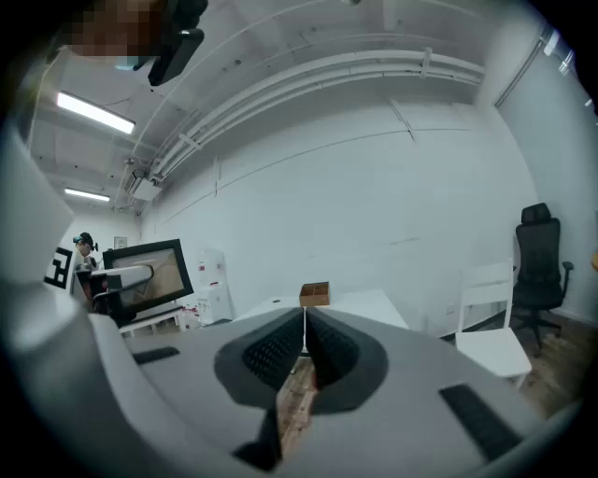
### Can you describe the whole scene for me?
This is a fisheye view from a gripper in a room with white walls, pipes near the ceiling and strip lights. A small brown box sits on a white table ahead, with a white chair and a black office chair to the right. On the left there is a dark-framed panel, and a person is partly visible in the background.

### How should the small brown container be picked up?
Grip one side wall gently and keep it level.

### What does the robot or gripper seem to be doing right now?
It seems to be holding its gripper out in the room, perhaps before or between steps of a task, though the exact task isn't clear.

### Find the distance between the spot at pixel (342, 122) and the camera. No need to be exact.
1.3 metres

